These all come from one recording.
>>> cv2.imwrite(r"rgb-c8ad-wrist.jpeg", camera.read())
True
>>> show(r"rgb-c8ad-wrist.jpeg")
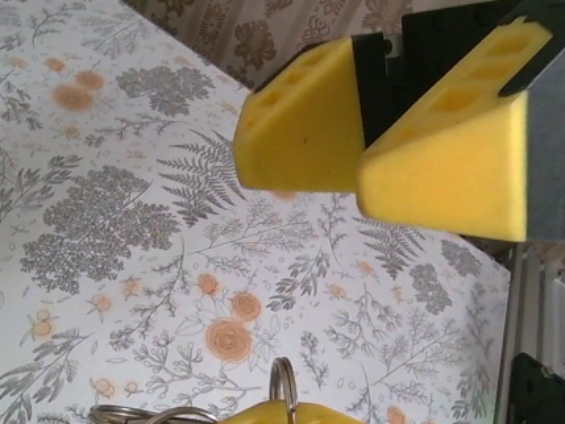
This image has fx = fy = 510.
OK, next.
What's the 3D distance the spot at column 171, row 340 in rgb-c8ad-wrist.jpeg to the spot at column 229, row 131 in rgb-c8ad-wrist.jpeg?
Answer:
295 mm.
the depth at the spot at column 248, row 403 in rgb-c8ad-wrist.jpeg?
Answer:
389 mm.
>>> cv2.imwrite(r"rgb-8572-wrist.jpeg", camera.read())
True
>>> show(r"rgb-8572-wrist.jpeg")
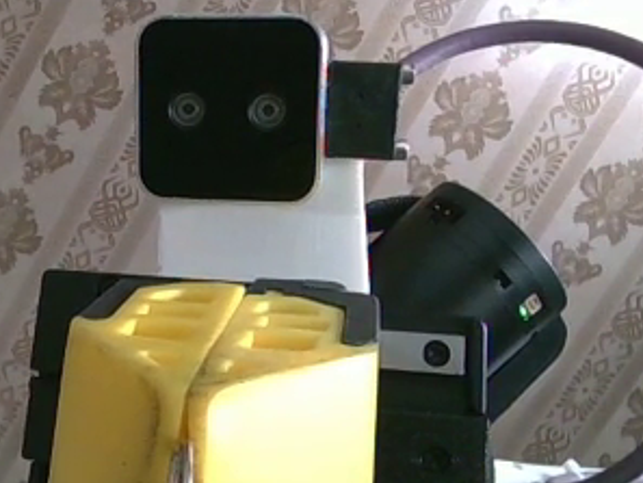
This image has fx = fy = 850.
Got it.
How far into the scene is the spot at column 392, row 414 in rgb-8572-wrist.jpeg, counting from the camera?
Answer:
192 mm.
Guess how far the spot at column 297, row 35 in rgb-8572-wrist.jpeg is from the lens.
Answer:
188 mm.
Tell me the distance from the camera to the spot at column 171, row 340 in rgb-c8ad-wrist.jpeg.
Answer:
398 mm.
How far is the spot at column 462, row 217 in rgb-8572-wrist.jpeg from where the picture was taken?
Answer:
269 mm.
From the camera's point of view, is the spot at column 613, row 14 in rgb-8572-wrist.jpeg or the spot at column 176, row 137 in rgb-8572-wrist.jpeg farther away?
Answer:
The spot at column 613, row 14 in rgb-8572-wrist.jpeg.
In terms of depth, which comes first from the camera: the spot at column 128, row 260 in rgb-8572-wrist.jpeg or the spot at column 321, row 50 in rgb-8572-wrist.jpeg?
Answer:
The spot at column 321, row 50 in rgb-8572-wrist.jpeg.
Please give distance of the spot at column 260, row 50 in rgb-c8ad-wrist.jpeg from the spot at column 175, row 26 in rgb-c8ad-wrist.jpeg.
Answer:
144 mm.
